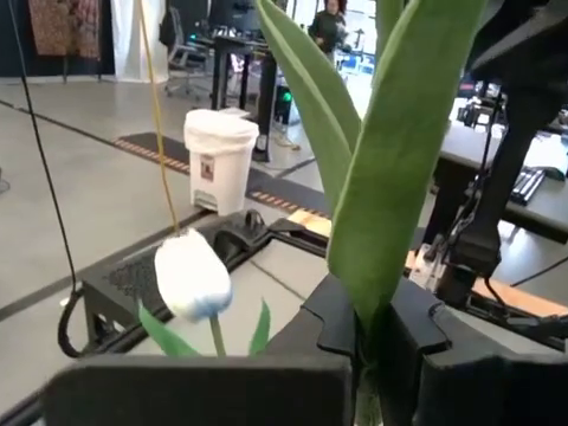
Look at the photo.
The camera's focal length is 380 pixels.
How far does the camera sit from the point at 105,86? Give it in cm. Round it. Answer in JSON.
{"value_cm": 493}

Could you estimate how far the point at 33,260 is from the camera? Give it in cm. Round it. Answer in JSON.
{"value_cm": 193}

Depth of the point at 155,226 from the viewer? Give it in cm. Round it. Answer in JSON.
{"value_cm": 232}

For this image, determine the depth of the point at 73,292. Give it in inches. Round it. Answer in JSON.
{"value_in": 54}

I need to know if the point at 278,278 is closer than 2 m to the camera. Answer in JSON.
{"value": true}

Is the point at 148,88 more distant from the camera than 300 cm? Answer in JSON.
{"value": true}

